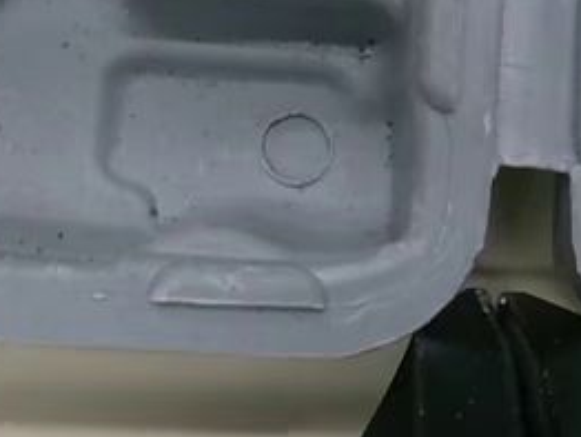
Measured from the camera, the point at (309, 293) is 83 millimeters away.
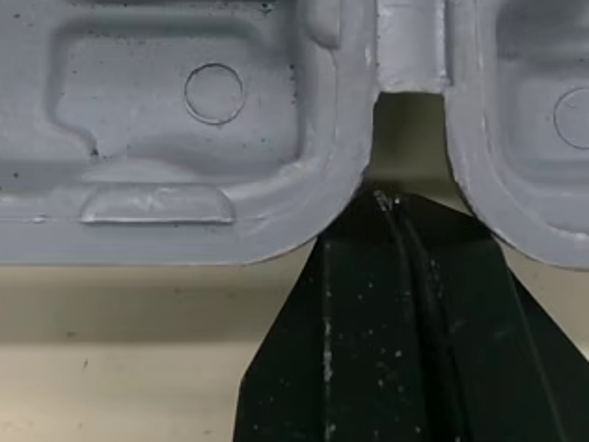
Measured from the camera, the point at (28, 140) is 100 millimeters away.
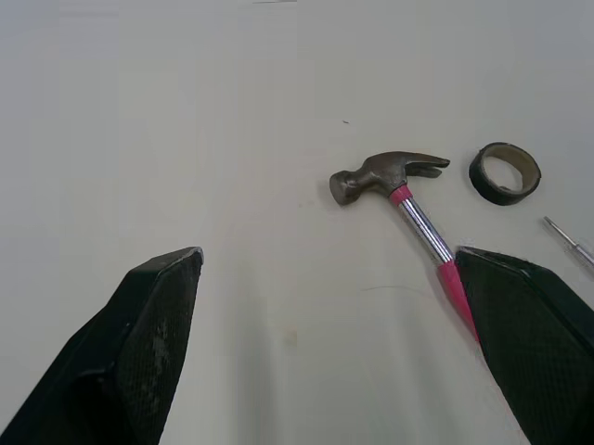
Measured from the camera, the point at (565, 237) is 227 millimeters away.
